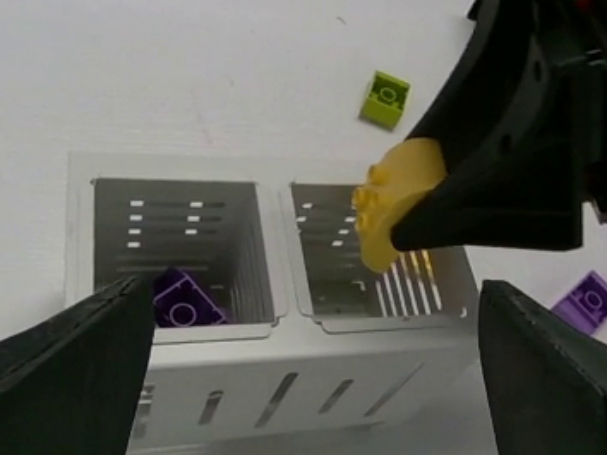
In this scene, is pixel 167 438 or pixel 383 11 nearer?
pixel 167 438

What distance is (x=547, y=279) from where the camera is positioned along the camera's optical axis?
20.00 inches

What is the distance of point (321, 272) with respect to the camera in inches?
16.34

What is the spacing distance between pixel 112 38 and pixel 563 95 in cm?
40.3

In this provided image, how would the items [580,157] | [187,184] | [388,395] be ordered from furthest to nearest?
[388,395] > [187,184] > [580,157]

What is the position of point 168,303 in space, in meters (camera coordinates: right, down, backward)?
(-0.071, 0.040, -0.364)

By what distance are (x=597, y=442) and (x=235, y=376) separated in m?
0.223

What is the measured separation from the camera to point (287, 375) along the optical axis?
298mm

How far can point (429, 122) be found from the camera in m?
0.294

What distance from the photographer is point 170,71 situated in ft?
1.726

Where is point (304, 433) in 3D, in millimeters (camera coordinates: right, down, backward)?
(1, 122, -400)

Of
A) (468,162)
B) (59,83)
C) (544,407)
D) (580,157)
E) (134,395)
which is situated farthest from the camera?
(59,83)

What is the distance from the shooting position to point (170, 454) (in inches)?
14.90

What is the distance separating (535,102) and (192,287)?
207mm

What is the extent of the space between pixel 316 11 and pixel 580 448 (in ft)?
1.869

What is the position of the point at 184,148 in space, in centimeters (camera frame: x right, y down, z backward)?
(-8.5, -5.7, -49.0)

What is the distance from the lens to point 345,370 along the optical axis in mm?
305

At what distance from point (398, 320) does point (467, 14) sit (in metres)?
0.457

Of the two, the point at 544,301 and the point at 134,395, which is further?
the point at 544,301

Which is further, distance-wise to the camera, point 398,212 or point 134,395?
point 398,212

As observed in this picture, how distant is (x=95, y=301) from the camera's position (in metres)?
0.128

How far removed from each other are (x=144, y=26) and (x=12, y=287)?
24.5 cm

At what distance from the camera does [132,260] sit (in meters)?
0.365
